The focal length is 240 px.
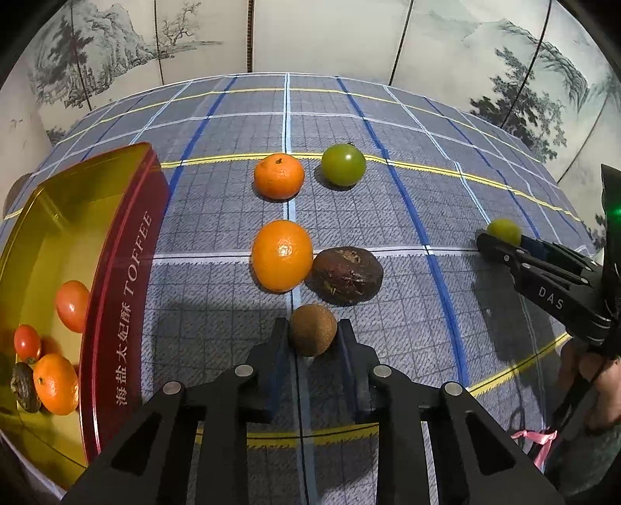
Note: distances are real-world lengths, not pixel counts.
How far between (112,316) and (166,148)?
0.676 feet

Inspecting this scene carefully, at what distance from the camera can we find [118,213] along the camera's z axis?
0.10 meters

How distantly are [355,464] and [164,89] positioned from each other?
2.055 feet

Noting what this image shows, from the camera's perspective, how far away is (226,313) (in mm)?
129

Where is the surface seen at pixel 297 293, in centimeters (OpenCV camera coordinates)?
(-0.8, 1.8, 14.0)

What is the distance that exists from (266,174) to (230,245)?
5.6cm

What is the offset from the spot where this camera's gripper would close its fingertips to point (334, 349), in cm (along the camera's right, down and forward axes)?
(1.3, 1.2, -0.7)

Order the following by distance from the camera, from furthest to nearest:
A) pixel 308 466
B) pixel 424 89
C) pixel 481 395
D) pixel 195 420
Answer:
pixel 424 89 → pixel 481 395 → pixel 308 466 → pixel 195 420

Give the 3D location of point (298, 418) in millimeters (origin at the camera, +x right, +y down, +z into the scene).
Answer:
(-6, 80, 104)

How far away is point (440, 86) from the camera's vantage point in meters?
0.60

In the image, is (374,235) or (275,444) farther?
(374,235)

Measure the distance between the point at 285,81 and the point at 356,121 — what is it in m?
0.20

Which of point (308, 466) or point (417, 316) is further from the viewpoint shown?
point (417, 316)

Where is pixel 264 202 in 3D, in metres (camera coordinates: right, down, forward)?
(-0.035, -0.046, 0.175)

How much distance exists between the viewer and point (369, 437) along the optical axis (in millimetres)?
100

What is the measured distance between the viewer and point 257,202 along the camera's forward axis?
175 mm

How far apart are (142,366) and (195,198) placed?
0.13m

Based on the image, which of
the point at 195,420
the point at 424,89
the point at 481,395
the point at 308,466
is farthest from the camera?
the point at 424,89

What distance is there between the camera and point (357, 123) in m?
0.27

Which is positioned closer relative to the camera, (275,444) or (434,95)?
(275,444)

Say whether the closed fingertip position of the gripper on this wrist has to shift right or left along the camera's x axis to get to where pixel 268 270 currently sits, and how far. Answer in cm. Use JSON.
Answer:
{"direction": "left", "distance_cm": 2.1}

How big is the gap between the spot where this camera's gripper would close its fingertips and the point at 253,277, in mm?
45

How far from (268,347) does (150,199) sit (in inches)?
5.12

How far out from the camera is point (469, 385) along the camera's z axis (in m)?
0.12

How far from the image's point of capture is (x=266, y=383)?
0.07 m

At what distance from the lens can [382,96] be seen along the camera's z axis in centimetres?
35.2

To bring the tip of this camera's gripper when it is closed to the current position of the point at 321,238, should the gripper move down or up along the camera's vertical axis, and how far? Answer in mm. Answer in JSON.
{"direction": "up", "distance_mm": 51}
